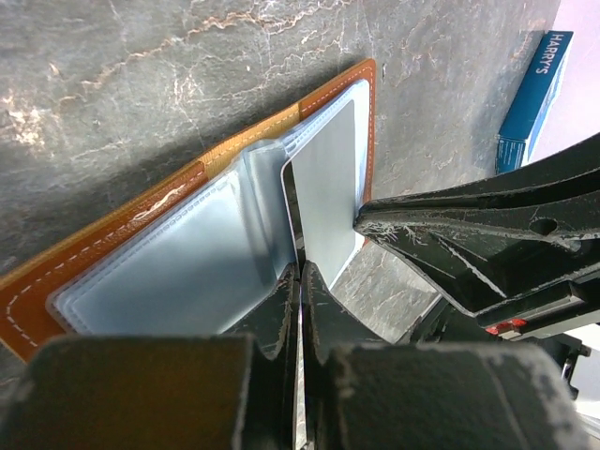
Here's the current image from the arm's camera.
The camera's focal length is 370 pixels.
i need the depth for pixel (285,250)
Close to 140 millimetres.

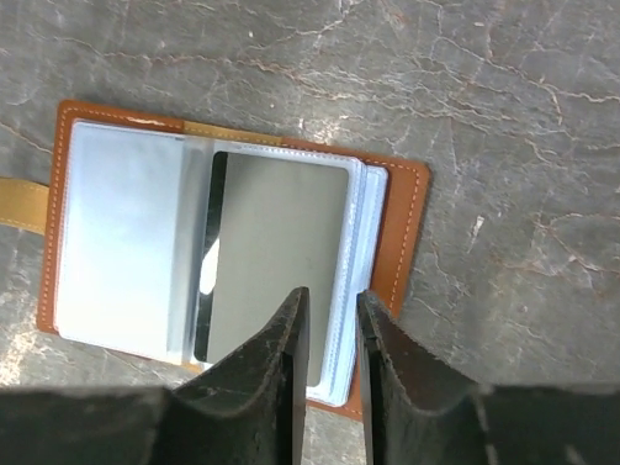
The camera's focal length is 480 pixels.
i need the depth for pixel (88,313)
Close to 217 millimetres.

